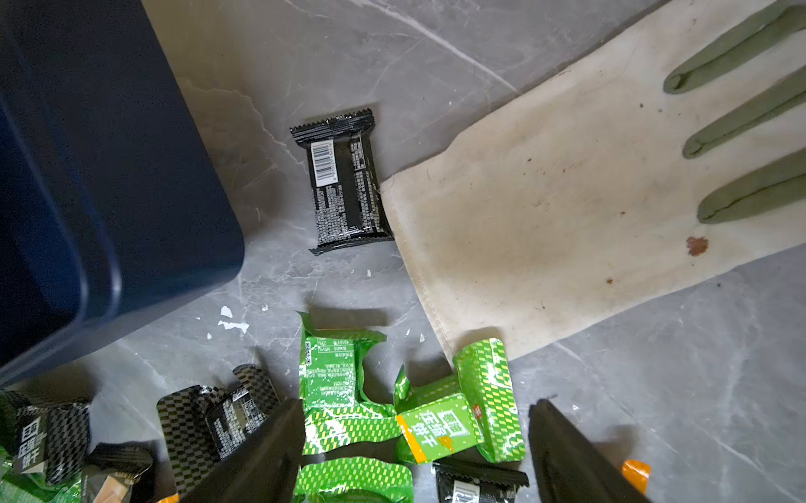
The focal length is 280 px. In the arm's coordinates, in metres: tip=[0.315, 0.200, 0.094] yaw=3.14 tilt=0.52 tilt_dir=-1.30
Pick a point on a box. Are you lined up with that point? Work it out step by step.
Box: pixel (108, 174)
Spot straight below the gripper: (432, 342)
Gap right in the image: about -0.118 m
Gap up in the image: about 0.079 m
Image right, in the arm's axes = (cos(yaw), sin(yaw)) = (cos(3.14), sin(3.14)) = (-1.000, 0.002)
Image up, in the arm's axes = (-sin(yaw), cos(yaw)) = (-0.002, -1.000)
Move = gap right * image right + gap up * image up = -0.118 * (-1.000, 0.002) + 0.079 * (-0.002, -1.000) = (0.118, -0.079) m
Goal = tip + move = (0.315, 0.200) + (0.118, -0.079) = (0.433, 0.121) m
Length of the move = sqrt(0.118^2 + (-0.079)^2) = 0.142 m
Lined up (within 0.02 m)? 0.142 >= 0.02, so no
